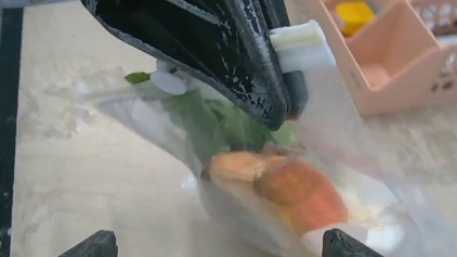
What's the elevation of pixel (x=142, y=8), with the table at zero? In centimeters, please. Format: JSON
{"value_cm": 27.5}
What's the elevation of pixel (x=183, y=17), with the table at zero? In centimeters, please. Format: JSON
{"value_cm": 28.0}
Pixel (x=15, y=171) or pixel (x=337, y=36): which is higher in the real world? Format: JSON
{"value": "pixel (x=337, y=36)"}
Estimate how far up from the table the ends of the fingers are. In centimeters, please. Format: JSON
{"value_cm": 23.4}
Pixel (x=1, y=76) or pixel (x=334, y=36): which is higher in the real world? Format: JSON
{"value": "pixel (x=334, y=36)"}
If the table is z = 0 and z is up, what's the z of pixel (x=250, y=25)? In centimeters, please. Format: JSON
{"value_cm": 29.2}
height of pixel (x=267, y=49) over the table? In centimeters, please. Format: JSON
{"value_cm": 28.5}
